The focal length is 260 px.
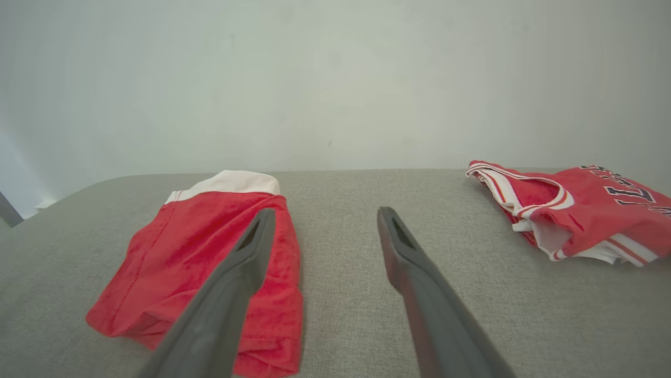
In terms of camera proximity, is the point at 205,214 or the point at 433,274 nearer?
the point at 433,274

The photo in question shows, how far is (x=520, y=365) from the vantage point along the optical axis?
0.558 ft

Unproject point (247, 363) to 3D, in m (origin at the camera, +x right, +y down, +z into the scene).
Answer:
(-0.062, 0.111, 0.183)

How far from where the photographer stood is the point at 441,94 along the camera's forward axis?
1.752 feet

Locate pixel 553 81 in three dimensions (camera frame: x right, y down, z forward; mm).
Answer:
(430, -249, 482)

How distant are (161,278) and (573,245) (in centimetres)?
33.6

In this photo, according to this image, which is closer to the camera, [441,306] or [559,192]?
[441,306]

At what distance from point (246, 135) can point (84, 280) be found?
0.474 meters

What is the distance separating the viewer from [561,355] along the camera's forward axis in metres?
0.172

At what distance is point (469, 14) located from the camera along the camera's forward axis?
0.459 m

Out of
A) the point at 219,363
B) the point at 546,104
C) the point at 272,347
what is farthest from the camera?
the point at 546,104

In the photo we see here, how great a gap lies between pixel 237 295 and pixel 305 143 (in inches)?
23.76

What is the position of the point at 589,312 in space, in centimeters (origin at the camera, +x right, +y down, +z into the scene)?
(20.4, 8.3, 19.4)

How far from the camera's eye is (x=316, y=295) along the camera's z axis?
0.232m

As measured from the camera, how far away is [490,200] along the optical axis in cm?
33.1

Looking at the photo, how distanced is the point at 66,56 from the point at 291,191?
0.793 meters

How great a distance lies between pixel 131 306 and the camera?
196mm

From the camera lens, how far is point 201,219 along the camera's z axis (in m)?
0.242

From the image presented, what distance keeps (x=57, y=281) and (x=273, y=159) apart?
48.2 centimetres

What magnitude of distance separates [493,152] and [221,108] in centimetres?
65.6

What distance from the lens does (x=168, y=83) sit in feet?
2.079

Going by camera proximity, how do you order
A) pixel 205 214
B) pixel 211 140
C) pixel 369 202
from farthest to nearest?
pixel 211 140 > pixel 369 202 > pixel 205 214

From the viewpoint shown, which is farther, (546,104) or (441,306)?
(546,104)
